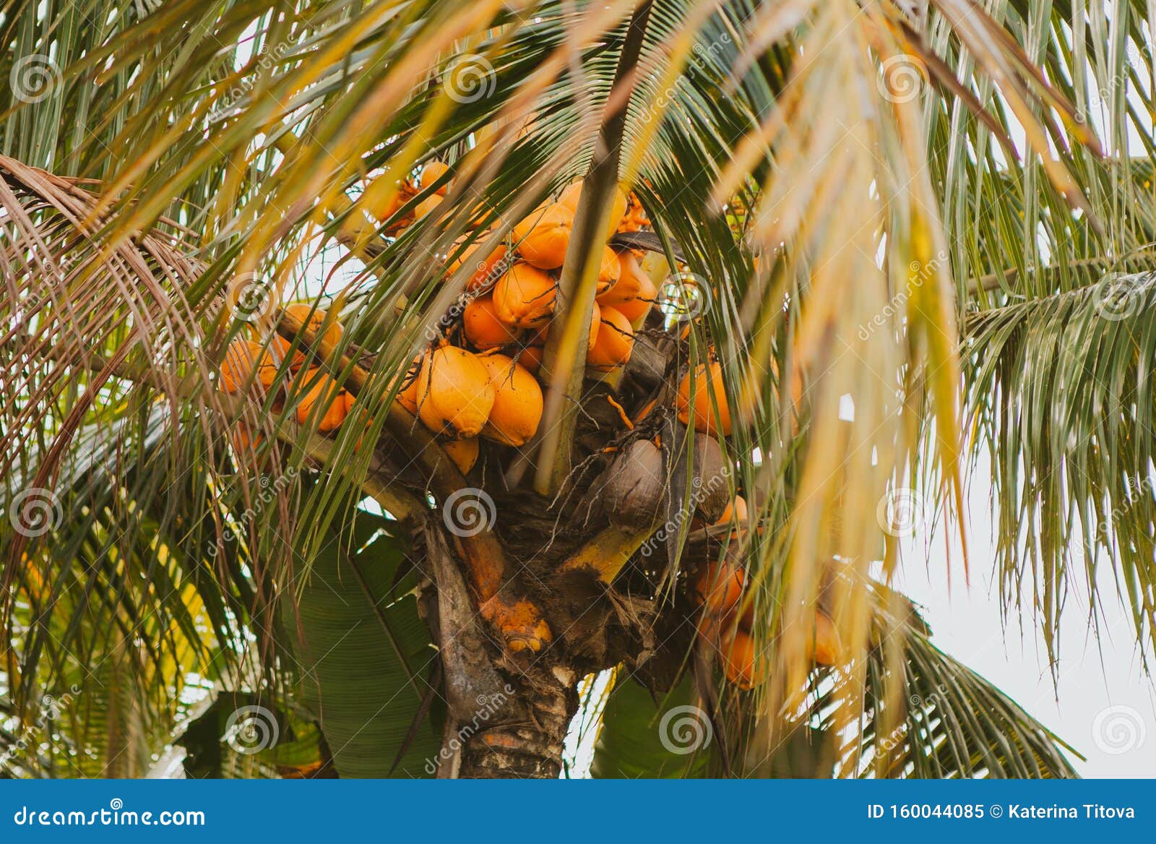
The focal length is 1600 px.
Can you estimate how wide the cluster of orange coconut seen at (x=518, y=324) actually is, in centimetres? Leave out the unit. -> 56.5
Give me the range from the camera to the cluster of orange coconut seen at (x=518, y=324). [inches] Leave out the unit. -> 140.1
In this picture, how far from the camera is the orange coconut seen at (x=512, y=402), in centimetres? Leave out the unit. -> 359.6
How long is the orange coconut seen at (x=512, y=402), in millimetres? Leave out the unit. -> 206
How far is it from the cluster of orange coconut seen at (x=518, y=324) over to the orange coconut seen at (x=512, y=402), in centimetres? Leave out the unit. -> 17.6
